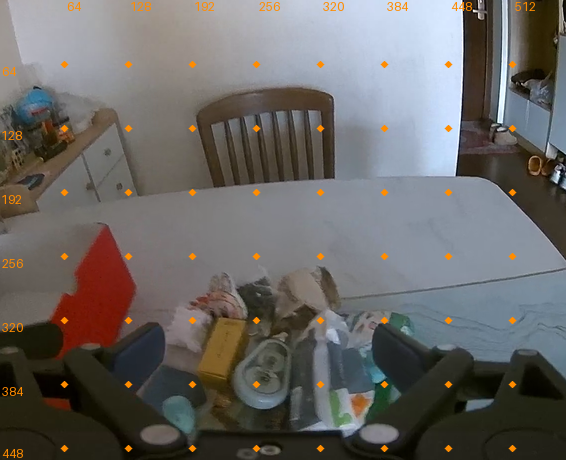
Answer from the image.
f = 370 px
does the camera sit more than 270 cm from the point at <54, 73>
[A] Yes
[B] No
B

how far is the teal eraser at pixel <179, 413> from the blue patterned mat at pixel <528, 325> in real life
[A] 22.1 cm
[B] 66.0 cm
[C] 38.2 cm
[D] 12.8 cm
C

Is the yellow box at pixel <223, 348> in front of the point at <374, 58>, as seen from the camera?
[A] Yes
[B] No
A

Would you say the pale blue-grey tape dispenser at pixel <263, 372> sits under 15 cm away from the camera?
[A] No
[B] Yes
A

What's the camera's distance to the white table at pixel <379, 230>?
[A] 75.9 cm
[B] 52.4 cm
B

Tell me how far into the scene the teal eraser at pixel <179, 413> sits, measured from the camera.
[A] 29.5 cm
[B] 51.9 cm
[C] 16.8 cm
A

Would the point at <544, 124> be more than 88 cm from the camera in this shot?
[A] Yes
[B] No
A

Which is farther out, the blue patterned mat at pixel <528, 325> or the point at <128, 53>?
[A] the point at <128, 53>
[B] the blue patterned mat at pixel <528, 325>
A

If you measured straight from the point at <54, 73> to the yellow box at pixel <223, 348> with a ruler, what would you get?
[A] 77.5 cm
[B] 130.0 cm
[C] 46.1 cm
B

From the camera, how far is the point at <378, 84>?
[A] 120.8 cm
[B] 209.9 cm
A

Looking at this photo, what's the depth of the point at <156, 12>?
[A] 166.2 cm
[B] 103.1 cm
B

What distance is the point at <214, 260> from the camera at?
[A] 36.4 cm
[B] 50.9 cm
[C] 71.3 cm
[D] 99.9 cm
B

